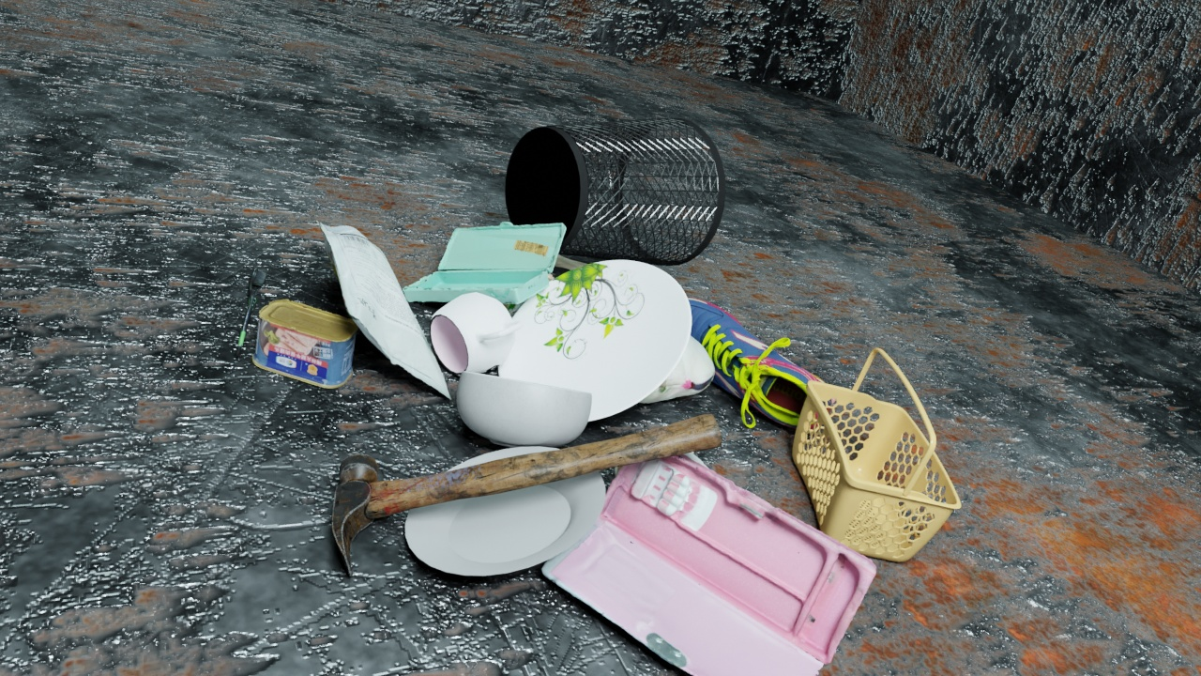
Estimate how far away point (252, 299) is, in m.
0.946
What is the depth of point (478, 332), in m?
0.913
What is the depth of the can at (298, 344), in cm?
88.5
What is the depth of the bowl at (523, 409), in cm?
85.2
